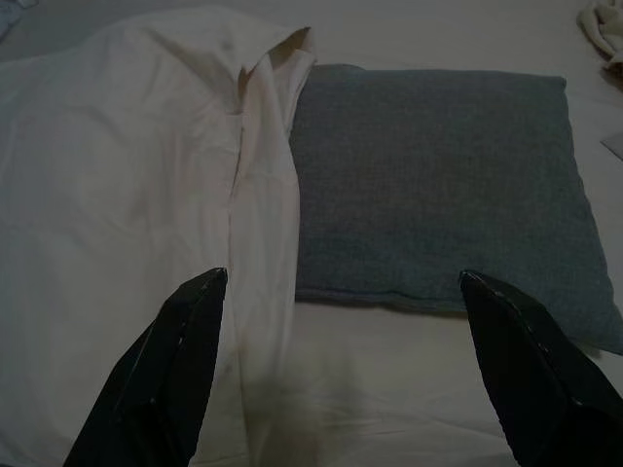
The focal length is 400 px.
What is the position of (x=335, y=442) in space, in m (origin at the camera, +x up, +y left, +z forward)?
(-0.145, -0.016, 0.269)

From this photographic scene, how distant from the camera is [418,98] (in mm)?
340

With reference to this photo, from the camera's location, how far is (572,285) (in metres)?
0.276

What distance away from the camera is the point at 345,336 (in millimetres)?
291

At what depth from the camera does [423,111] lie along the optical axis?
0.332 metres

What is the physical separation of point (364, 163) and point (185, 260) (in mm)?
153

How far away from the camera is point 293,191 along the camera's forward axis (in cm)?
28.4

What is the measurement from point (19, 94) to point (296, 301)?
0.810 ft

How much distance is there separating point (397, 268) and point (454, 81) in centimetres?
18.6

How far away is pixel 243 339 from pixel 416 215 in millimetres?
151

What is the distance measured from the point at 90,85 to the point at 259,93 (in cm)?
11.5

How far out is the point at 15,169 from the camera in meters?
0.240

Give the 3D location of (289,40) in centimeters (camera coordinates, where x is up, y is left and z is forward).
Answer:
(17.7, 2.1, 37.1)

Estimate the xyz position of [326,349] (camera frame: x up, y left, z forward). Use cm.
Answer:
(-8.7, -1.1, 28.5)

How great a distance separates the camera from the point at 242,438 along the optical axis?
21.7 centimetres

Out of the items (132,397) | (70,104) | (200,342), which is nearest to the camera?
(132,397)

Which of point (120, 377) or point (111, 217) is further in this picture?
point (111, 217)

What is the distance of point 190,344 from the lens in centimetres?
8.2

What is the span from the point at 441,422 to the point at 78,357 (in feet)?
0.760

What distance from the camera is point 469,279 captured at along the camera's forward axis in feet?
0.357

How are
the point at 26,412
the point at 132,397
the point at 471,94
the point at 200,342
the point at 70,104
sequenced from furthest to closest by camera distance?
the point at 471,94, the point at 70,104, the point at 26,412, the point at 200,342, the point at 132,397

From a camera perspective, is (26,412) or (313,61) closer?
(26,412)
